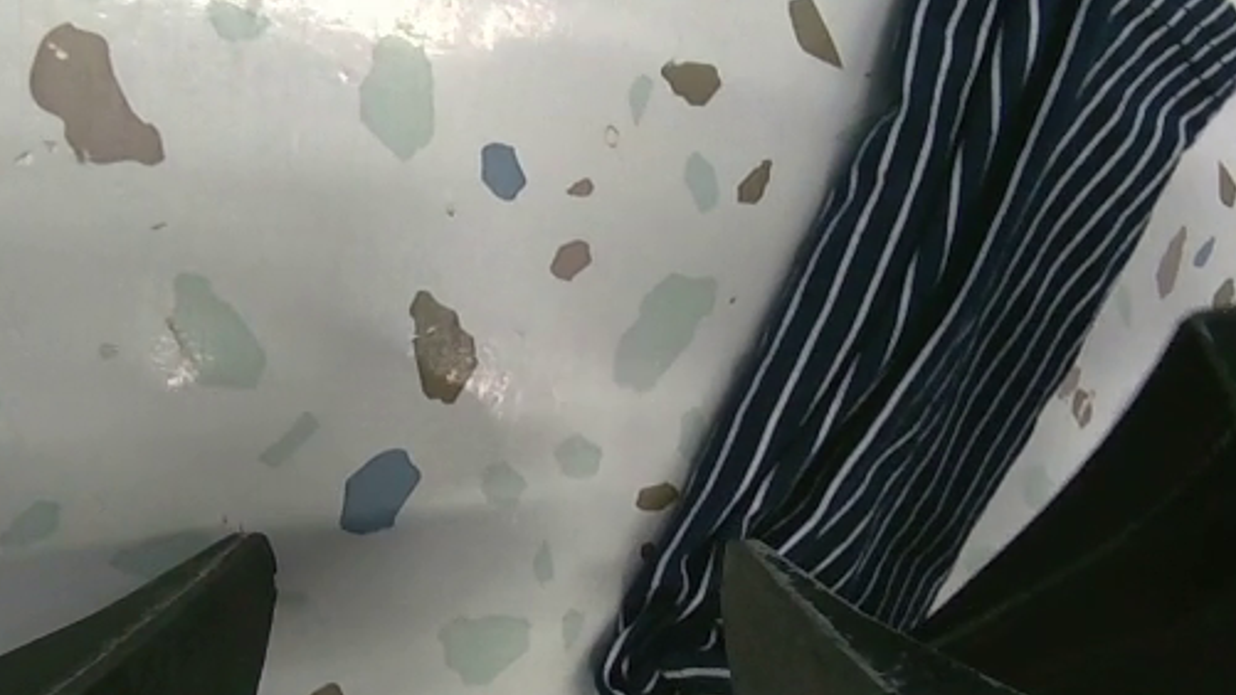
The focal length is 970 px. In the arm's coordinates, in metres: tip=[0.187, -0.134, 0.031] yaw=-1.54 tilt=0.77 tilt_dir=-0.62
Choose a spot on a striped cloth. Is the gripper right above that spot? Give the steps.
Striped cloth: at (1067, 48)
Spot straight below the gripper: (432, 511)
Gap right in the image ≈ 0.134 m
Gap up in the image ≈ 0.083 m
Image right, in the arm's axes = (cos(yaw), sin(yaw)) = (cos(-1.54), sin(-1.54)) = (0.031, -1.000)
Image up, in the arm's axes = (-sin(yaw), cos(yaw)) = (1.000, 0.031)
Move = gap right × image right + gap up × image up = 0.134 × (0.031, -1.000) + 0.083 × (1.000, 0.031) = (0.087, -0.131) m
Goal = tip + move = (0.187, -0.134) + (0.087, -0.131) = (0.274, -0.265) m
Distance to move = √(0.087² + (-0.131)²) = 0.157 m
Lined up (within 0.02 m)? 0.157 ≥ 0.02, so no
